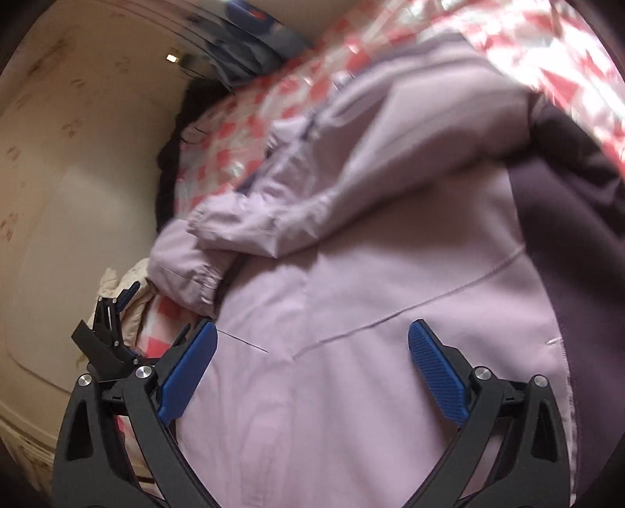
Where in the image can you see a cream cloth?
(133, 315)

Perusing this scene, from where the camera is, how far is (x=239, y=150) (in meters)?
0.66

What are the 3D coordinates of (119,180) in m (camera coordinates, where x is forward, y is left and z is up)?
(0.724, 0.790, 0.307)

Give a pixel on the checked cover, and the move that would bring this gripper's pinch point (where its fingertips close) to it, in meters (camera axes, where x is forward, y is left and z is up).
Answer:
(250,117), offset (0.529, 0.193, 0.471)

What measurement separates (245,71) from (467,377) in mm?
1038

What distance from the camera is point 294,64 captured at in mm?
643

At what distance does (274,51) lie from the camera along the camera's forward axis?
2.098 feet

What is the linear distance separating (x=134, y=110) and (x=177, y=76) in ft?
0.90

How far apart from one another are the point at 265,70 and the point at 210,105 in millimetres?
258

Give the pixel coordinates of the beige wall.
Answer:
(59, 176)

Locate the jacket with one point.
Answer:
(371, 274)

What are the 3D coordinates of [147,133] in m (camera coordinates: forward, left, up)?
(0.840, 0.776, 0.575)

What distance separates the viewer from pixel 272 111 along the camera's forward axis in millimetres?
581

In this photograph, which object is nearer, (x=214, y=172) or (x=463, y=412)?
(x=463, y=412)

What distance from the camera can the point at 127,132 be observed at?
762 millimetres

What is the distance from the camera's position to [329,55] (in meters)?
0.49

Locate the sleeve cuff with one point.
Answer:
(188, 266)

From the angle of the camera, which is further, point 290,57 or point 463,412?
point 290,57

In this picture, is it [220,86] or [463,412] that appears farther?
[220,86]

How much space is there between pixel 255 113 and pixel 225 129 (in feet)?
0.40

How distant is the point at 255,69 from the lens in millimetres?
710

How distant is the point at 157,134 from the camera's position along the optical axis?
2.876 ft
